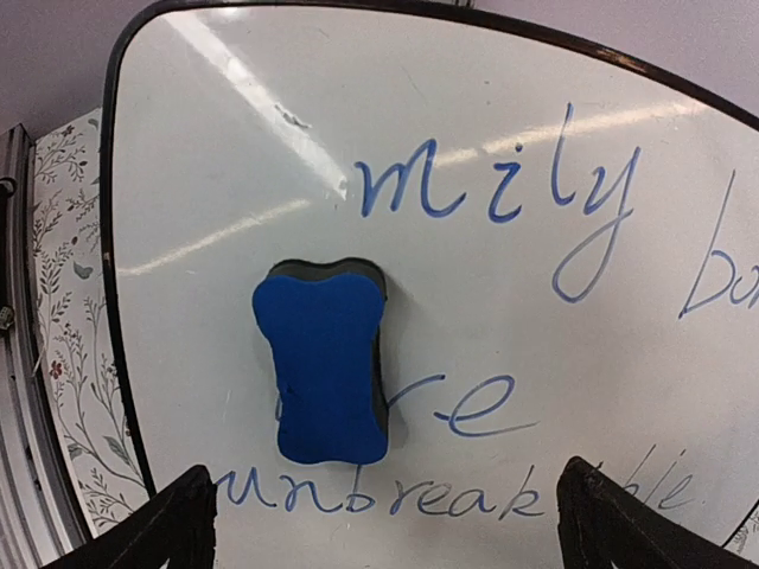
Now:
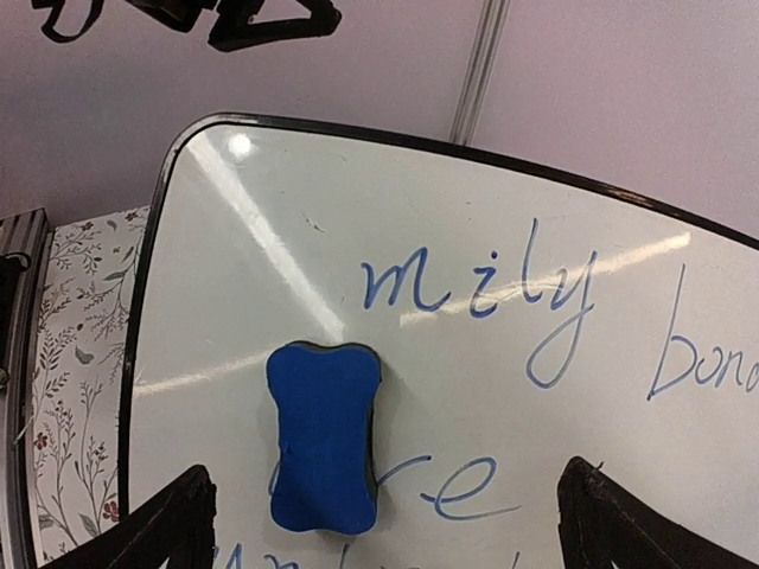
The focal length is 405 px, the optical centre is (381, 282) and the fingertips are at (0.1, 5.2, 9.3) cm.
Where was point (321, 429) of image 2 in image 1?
[322, 367]
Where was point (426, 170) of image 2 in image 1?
[431, 42]
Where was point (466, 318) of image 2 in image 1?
[485, 223]
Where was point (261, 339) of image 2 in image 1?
[247, 259]
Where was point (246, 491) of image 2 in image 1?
[253, 418]
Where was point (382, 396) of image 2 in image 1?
[389, 314]
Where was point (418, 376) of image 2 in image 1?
[429, 290]
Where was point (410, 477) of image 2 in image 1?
[423, 396]
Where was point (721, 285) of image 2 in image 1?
out of view
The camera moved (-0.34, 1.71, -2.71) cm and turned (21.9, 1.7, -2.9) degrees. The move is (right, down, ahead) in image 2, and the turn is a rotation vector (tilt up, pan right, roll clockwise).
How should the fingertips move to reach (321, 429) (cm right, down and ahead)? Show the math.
In image 1: (322, 367)
Lens distortion: small
Without the rotation = (322, 367) rotated by (-21.9, -1.7, 2.9) degrees = (289, 549)
Parallax in y = 549 − 429 = 120 px
Pixels from centre = 549 − 282 = 267 px
Depth = (focal length × move down − pixels from centre × move ahead) ÷ parallax = (405 × 1.71 − 267 × (-2.71)) ÷ 120 = (692.55 − (-723.57)) ÷ 120 = 1416.12 ÷ 120 = 11.8 cm
Right of the camera ≈ -1.8 cm
Down from the camera ≈ 4.5 cm
From the fingertips = (right, down, depth) − fingertips = (-1.8, 4.5, 11.8) − (0.1, 5.2, 9.3) = (-1.9, -0.7, 2.5) cm
Between the fingers? no
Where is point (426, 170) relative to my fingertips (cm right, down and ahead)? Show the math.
In image 1: (431, 42)
Lens distortion: too large to triangulate
Estimated depth ≈ 15.3 cm
Right of the camera ≈ 1.7 cm
Down from the camera ≈ -4.4 cm
From the fingertips = (right, down, depth) − fingertips = (1.7, -4.4, 15.3) − (0.1, 5.2, 9.3) = (1.6, -9.6, 6.0) cm
Between the fingers? no
